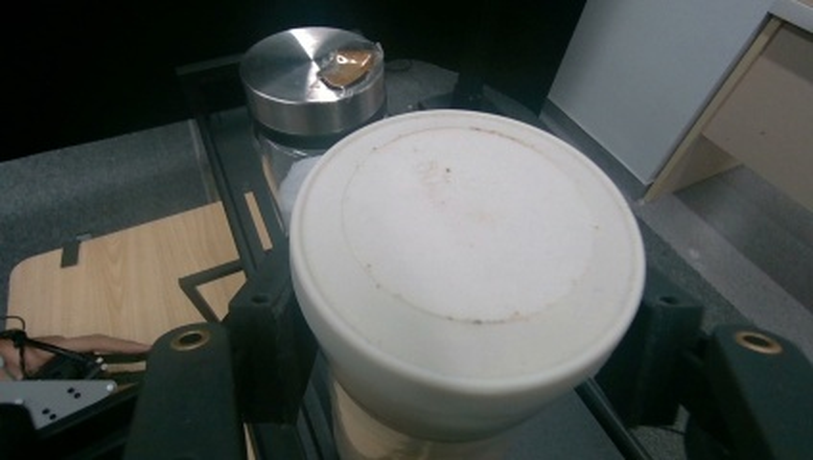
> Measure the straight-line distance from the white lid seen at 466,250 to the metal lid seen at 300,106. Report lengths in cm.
About 12.2 cm.
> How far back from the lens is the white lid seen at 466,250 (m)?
That's 0.066 m.
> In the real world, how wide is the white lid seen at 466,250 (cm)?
Approximately 5.7 cm.
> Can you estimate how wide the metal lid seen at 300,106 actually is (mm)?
Maybe 56 mm.
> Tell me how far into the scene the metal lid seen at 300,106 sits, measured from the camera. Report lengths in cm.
Close to 16.4 cm.
